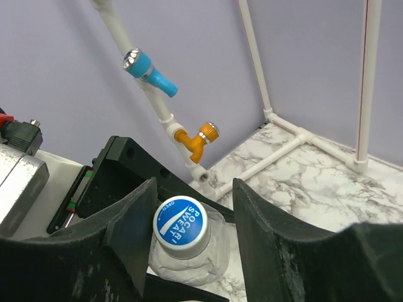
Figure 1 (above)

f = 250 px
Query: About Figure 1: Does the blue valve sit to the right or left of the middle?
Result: left
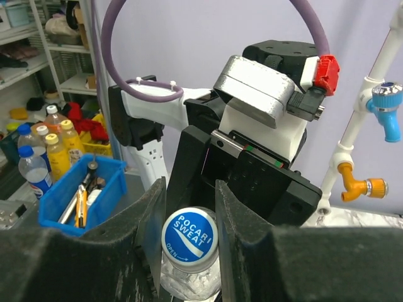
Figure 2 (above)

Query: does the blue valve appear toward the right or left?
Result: right
